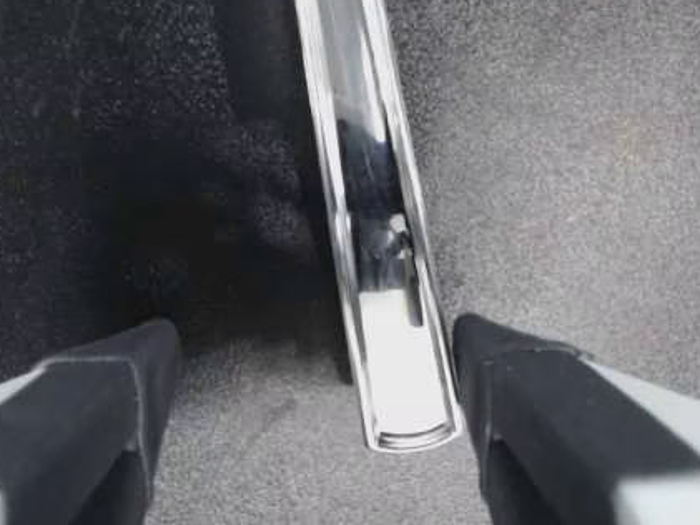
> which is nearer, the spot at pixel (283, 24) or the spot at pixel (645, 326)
The spot at pixel (283, 24).
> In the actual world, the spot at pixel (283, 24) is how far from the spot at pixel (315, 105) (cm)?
1.3cm.
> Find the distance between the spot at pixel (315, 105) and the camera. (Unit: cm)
15.5cm.
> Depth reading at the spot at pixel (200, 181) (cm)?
15.9cm.
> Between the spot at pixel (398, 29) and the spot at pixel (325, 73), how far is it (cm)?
1.4cm.
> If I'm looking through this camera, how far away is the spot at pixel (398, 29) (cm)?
15.8cm.
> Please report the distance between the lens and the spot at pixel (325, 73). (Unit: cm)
15.3cm.
